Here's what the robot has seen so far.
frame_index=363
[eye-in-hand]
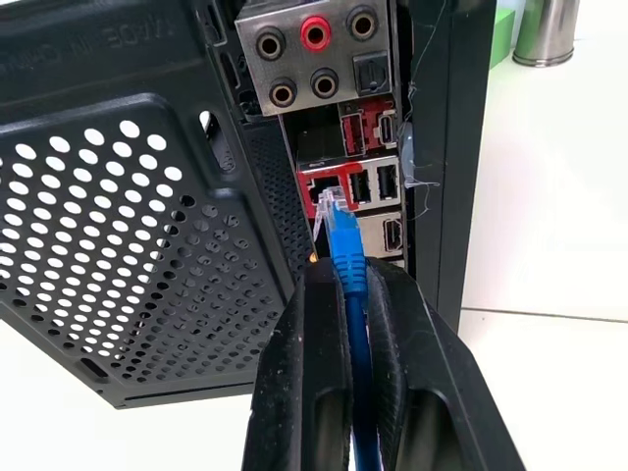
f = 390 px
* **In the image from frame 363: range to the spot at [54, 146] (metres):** 0.107
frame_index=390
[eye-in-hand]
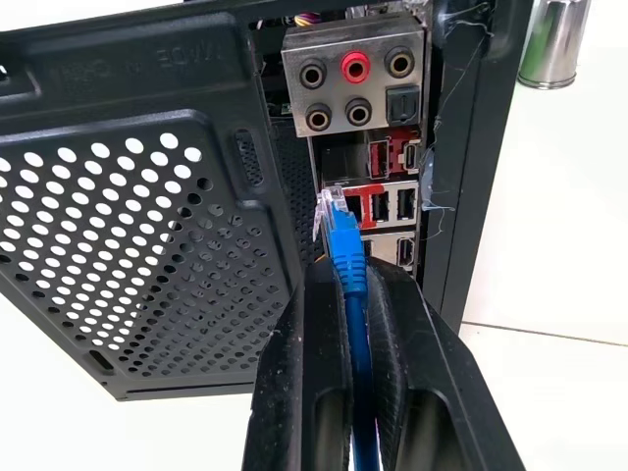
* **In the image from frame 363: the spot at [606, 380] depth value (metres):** 0.175
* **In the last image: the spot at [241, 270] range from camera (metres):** 0.146
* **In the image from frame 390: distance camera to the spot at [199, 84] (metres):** 0.101
